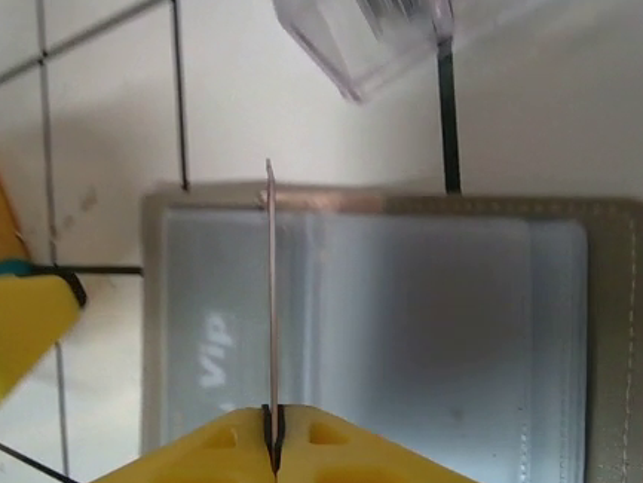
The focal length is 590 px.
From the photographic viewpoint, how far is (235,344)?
0.19 metres

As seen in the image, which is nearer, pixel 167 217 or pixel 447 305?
pixel 447 305

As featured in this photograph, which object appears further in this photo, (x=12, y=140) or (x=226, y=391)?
(x=12, y=140)

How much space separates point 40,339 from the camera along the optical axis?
16.0cm

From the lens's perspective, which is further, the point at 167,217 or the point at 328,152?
the point at 167,217

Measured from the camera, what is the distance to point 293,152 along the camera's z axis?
0.17m

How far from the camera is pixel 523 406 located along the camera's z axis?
13.1cm

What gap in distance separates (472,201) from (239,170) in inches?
3.07

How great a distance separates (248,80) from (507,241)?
0.09m

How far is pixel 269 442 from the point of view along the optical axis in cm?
7.8

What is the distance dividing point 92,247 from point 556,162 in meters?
0.19

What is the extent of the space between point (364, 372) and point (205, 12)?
0.417ft

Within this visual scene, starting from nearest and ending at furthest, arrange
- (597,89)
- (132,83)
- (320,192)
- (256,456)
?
(256,456), (597,89), (320,192), (132,83)

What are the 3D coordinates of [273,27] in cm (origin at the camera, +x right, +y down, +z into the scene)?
(-1.4, -6.5, 17.5)

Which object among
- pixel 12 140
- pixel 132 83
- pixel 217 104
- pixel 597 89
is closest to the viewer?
pixel 597 89

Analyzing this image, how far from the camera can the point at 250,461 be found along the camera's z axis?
0.07 meters

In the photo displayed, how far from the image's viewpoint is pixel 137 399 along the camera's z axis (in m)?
0.23

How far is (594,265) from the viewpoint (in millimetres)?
126

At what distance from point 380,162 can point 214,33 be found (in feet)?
0.26

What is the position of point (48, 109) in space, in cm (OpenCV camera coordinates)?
(-12.8, -6.2, 26.2)

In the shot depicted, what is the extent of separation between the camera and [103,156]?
0.771 ft

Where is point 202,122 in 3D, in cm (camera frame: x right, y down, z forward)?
(-4.1, -4.1, 19.6)
